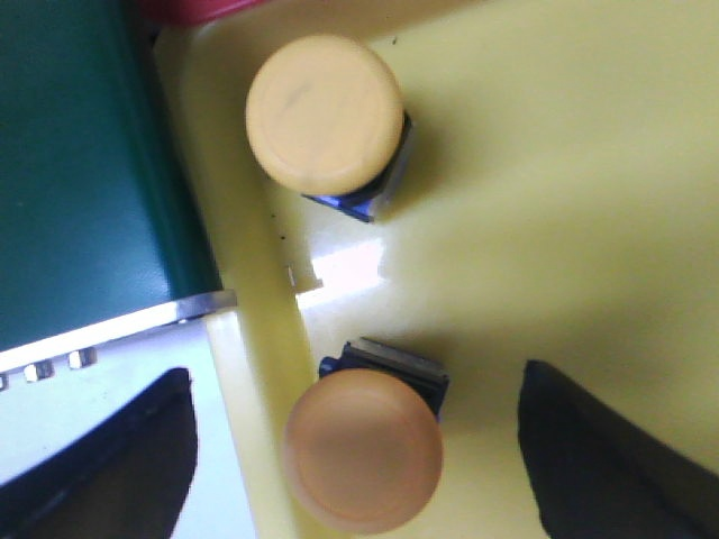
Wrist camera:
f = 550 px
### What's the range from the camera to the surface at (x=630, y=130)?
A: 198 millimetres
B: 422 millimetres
A: 198 millimetres

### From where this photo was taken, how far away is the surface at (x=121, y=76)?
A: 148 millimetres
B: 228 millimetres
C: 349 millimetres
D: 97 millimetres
A: 148 millimetres

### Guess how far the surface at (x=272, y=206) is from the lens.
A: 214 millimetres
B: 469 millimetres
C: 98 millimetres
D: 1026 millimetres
A: 214 millimetres

